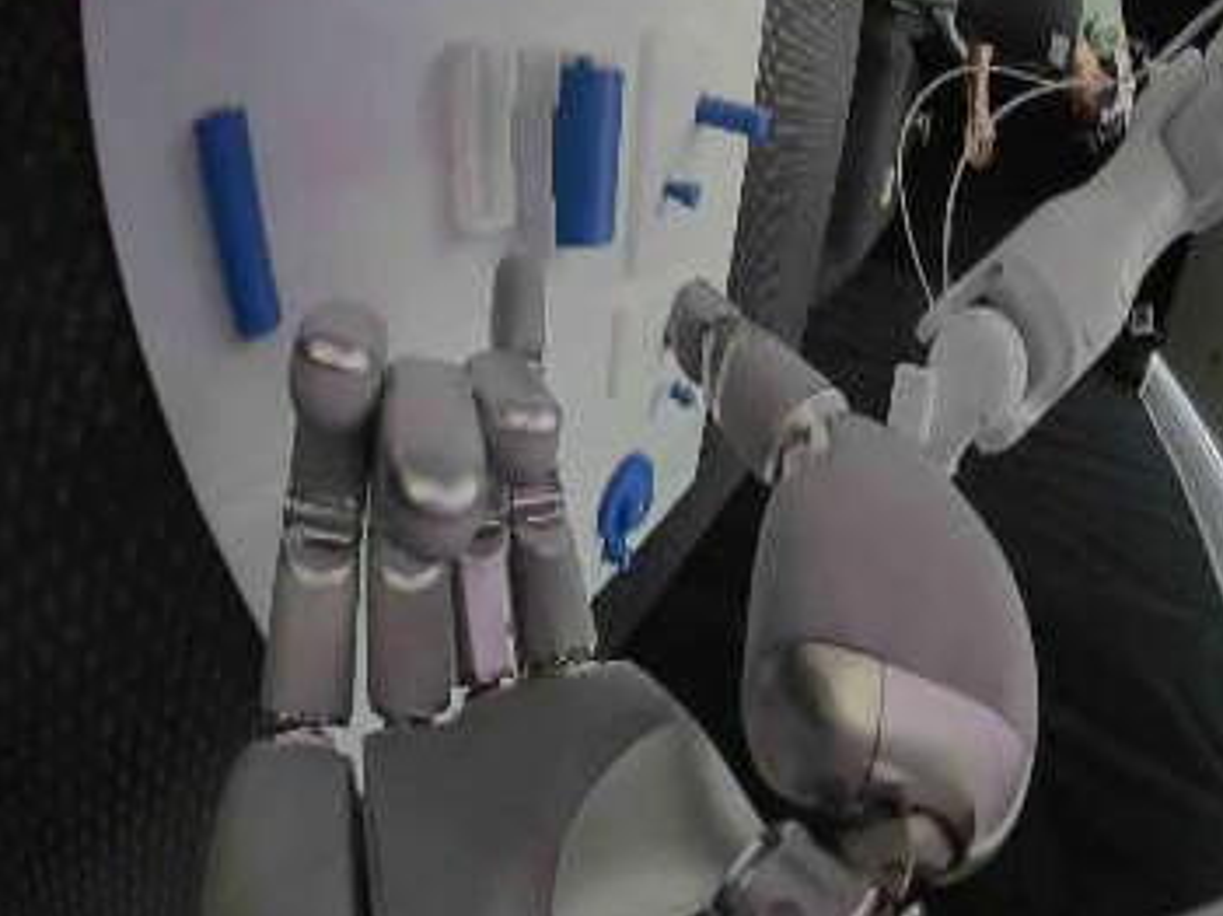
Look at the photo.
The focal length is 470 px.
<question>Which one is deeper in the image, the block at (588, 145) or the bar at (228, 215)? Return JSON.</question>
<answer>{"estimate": "block"}</answer>
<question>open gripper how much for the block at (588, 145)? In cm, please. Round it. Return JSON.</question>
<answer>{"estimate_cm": 3}</answer>
